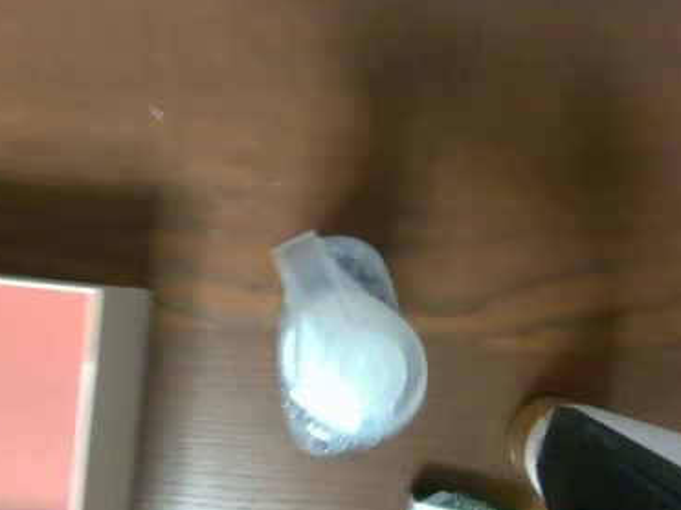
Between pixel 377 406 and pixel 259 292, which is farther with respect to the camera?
pixel 259 292

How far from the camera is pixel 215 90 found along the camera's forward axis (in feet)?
1.063

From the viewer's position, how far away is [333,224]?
32.5 centimetres

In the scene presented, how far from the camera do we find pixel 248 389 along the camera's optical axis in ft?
1.036

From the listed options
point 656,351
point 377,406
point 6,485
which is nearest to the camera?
point 377,406

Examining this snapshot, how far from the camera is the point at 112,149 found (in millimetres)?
316

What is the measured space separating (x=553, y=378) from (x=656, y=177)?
121 mm

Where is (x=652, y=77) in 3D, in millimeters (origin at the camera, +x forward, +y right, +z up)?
(347, 166, 96)

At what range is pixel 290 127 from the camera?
32.7 cm

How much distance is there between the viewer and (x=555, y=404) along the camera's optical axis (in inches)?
12.68

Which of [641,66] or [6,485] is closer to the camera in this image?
[6,485]

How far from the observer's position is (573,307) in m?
0.334

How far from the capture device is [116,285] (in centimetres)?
31.2

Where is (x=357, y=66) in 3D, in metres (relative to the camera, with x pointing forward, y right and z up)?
(0.332, 0.008, 0.104)

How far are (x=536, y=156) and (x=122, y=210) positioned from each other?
22.7 centimetres

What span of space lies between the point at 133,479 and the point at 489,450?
185 millimetres

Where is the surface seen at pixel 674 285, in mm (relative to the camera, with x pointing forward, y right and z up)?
(340, 171, -15)

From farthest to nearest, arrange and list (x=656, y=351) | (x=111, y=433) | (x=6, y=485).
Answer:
1. (x=656, y=351)
2. (x=6, y=485)
3. (x=111, y=433)

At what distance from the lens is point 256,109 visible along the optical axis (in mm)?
325

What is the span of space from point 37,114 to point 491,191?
0.255 metres

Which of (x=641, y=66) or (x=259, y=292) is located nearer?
(x=259, y=292)

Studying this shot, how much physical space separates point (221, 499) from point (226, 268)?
0.399 feet

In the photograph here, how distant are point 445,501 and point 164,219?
20.2 centimetres
